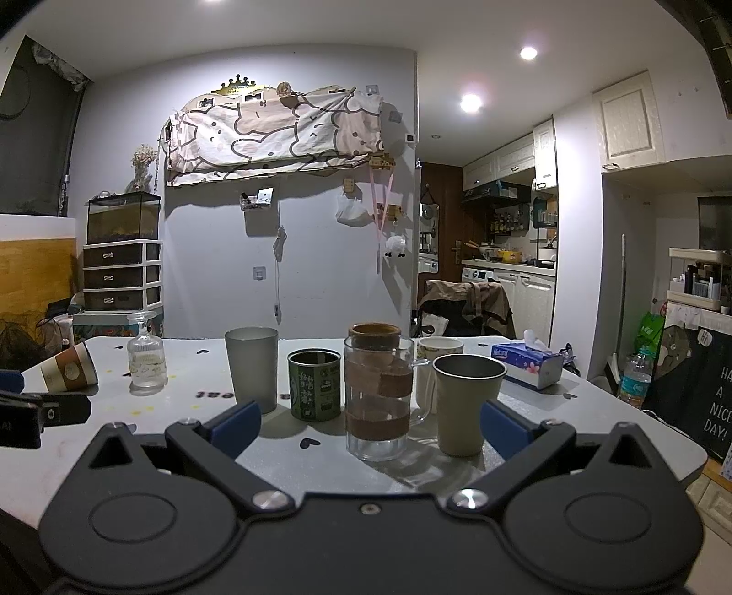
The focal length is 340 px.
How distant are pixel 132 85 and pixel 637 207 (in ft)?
9.376

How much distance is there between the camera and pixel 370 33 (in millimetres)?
1141

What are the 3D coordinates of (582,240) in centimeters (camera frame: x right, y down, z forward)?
(120.9, -44.9, 166.8)

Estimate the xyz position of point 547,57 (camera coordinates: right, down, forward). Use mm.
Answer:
(846, -1265, 1123)

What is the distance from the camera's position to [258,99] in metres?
1.203

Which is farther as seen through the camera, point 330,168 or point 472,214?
point 472,214

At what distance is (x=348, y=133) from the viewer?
127.7 cm

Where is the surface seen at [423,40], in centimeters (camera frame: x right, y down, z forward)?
(23.1, -128.6, 117.8)

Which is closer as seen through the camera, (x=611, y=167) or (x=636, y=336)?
(x=611, y=167)

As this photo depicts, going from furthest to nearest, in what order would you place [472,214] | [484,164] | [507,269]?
[472,214] → [484,164] → [507,269]

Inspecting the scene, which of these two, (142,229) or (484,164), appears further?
(484,164)

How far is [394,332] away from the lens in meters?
0.467

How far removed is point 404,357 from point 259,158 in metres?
1.241

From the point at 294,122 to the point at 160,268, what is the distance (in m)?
0.863

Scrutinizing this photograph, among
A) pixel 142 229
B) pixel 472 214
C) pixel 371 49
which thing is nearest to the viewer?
pixel 142 229

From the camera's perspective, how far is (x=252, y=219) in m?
1.327

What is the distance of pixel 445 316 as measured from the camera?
1474 mm

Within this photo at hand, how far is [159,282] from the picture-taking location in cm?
127.7

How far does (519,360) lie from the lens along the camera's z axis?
0.561 metres

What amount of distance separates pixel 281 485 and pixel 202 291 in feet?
4.160

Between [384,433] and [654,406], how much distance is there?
162.9 centimetres

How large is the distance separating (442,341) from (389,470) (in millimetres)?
206

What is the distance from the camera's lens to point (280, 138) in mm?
1243
